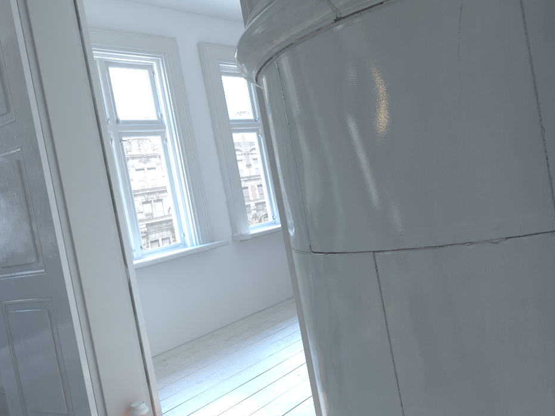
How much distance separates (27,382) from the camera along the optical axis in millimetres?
2650

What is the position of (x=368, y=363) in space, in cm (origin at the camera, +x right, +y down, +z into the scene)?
(13, 22, 76)

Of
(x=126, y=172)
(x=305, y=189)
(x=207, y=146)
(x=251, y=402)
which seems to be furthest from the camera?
(x=207, y=146)

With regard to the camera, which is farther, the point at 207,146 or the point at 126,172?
the point at 207,146

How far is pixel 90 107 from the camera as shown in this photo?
2627 mm

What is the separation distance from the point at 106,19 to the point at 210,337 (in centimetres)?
265

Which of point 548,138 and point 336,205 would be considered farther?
point 336,205

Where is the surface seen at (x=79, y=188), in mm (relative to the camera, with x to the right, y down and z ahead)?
(-943, -93, 2515)

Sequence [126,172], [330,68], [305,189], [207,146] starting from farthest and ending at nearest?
[207,146], [126,172], [305,189], [330,68]

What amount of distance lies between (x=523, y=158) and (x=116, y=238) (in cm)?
231

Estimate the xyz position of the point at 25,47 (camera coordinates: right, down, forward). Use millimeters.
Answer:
(-1151, -737, 2422)

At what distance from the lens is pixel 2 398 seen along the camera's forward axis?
3273 mm

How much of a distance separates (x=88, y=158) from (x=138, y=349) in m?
0.99

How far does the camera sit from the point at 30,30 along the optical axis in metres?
2.44

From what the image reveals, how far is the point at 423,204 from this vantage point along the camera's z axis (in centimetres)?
67

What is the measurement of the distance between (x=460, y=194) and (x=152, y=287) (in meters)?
3.72

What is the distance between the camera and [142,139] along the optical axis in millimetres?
4304

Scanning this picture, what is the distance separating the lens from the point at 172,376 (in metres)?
3.45

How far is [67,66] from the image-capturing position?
8.35 ft

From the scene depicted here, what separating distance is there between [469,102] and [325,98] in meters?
0.20

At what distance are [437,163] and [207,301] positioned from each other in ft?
13.2

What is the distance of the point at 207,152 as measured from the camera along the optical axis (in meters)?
4.72
